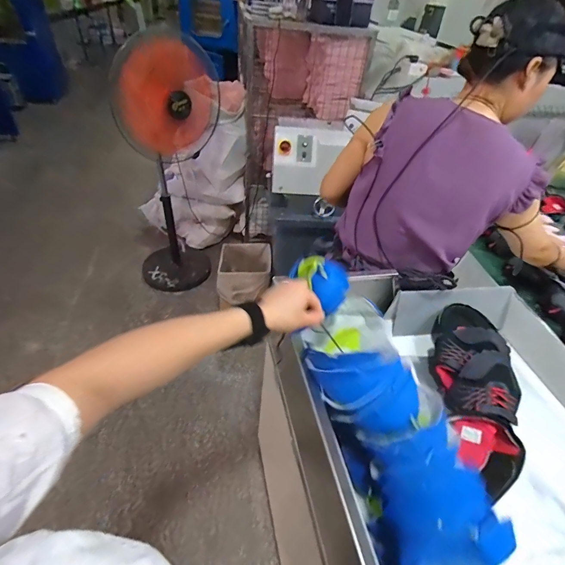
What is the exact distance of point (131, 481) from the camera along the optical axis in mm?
1286

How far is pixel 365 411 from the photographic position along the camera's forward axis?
0.521 m

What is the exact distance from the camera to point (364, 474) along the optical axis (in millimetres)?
588

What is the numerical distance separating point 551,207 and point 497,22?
1.335 metres

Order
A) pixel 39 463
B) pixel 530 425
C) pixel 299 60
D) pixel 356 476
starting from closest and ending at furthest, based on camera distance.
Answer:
pixel 39 463 < pixel 356 476 < pixel 530 425 < pixel 299 60

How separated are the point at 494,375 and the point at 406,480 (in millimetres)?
425

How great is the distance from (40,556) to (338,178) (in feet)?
3.082

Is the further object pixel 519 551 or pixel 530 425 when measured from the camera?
pixel 530 425

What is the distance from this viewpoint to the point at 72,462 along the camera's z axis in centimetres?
128.8

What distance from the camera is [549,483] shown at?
71.5 centimetres

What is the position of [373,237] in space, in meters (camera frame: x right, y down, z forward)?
(0.247, -0.123, 0.911)

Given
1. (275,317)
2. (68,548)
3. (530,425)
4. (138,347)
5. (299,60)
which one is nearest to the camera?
(68,548)

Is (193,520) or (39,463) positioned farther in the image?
(193,520)

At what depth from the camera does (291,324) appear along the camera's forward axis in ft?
1.572

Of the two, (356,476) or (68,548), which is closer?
(68,548)

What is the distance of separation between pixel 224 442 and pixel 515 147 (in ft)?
4.638

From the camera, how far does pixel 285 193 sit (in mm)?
1435

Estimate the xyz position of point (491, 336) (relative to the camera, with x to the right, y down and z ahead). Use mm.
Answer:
(502, 131, 808)

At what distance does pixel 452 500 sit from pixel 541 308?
96.6 cm

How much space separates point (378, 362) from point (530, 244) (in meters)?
0.706

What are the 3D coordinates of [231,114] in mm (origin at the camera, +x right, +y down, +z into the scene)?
(-267, -888, 1772)

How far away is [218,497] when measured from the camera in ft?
4.213

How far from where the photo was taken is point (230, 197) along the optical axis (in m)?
2.163
